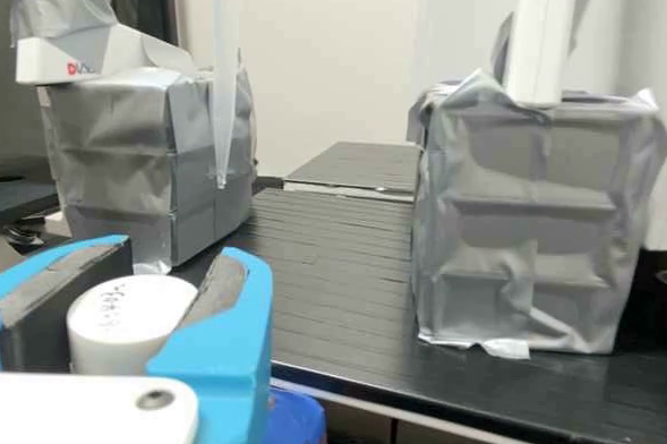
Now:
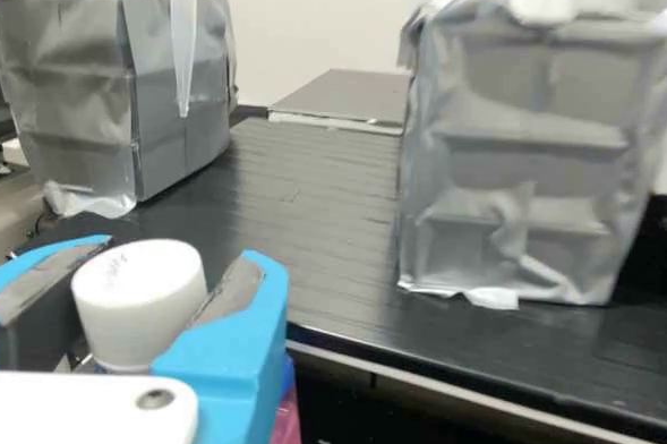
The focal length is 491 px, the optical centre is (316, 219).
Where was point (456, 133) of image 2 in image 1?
[466, 199]
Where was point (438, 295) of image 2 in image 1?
[456, 346]
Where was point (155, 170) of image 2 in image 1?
[188, 237]
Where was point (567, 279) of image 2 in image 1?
[573, 329]
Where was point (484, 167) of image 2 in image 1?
[490, 228]
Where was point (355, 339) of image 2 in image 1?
[379, 386]
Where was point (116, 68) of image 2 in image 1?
[160, 148]
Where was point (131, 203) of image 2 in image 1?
[167, 268]
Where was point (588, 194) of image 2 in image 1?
[585, 251]
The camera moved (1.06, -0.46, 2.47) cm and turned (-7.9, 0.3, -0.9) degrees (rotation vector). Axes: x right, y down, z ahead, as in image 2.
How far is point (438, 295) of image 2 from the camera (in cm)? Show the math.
In image 1: (456, 346)
Lens distortion: small
With the camera's turn undone = (456, 346) rotated by (7.9, -0.3, 0.9) degrees = (448, 278)
Parallax in y = 278 − 295 = -17 px
Pixels from centre = 278 − 219 = 59 px
Depth = (focal length × move down − pixels from centre × move ahead) / parallax = (491 × (-0.46) − 59 × 2.47) / (-17) = (-225.86 − 145.73) / (-17) = -371.59 / (-17) = 21.9 cm
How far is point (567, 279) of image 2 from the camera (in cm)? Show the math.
In image 1: (573, 329)
Lens distortion: small
With the camera's turn undone = (573, 329) rotated by (7.9, -0.3, 0.9) degrees = (563, 263)
Parallax in y = 263 − 279 = -16 px
Pixels from centre = 263 − 219 = 44 px
Depth = (focal length × move down − pixels from centre × move ahead) / parallax = (491 × (-0.46) − 44 × 2.47) / (-16) = (-225.86 − 108.68) / (-16) = -334.54 / (-16) = 20.9 cm
